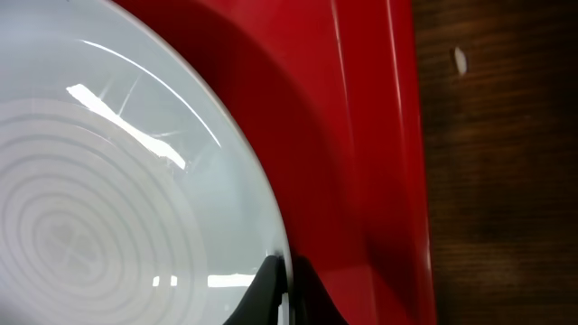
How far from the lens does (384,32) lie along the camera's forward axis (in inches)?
2.92

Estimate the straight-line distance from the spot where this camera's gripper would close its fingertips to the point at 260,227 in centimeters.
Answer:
1.7

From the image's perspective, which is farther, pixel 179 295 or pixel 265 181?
pixel 179 295

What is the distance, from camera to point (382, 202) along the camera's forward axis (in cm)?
8.4

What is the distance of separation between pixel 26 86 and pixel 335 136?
0.100 meters

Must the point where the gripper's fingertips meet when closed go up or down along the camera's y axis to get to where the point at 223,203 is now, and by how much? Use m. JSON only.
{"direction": "up", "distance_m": 0.022}

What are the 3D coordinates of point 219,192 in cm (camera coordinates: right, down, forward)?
(-2.0, 1.0, 9.1)

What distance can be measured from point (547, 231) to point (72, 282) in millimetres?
167

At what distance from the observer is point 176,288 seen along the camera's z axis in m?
0.105

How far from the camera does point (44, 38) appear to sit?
0.284ft

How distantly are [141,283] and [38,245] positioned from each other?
45mm

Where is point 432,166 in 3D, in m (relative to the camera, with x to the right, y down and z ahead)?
(0.043, 0.001, 0.086)

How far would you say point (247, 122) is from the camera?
8.7 centimetres

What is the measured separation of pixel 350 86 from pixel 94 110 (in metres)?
0.079

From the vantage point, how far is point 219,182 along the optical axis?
0.090m

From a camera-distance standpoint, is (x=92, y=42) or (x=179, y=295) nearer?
(x=92, y=42)

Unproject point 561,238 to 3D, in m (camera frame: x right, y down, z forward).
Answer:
(0.080, 0.023, 0.085)

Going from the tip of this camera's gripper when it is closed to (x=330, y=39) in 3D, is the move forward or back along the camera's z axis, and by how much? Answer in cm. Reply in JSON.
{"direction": "back", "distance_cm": 1.9}

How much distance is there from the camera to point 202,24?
0.269 ft

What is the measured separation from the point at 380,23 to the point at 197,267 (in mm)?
94

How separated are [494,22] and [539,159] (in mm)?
39

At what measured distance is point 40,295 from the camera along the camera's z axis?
4.83 inches

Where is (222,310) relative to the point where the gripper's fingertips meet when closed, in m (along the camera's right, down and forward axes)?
(-0.023, 0.019, 0.010)

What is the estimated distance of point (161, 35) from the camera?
86 mm
